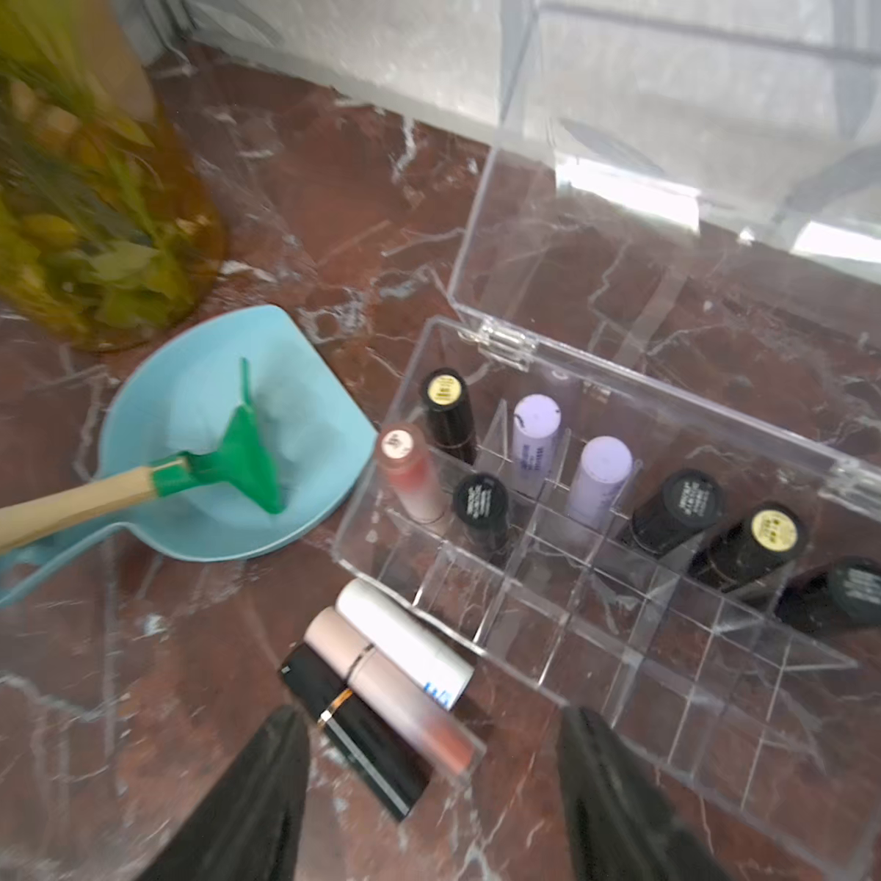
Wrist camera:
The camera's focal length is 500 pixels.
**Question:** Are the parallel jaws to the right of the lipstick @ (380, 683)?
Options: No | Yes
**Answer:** Yes

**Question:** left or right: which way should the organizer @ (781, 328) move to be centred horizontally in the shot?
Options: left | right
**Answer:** left

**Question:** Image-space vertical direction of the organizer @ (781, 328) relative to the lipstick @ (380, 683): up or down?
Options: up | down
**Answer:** up

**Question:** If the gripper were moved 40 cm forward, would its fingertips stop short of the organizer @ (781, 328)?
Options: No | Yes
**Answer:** No

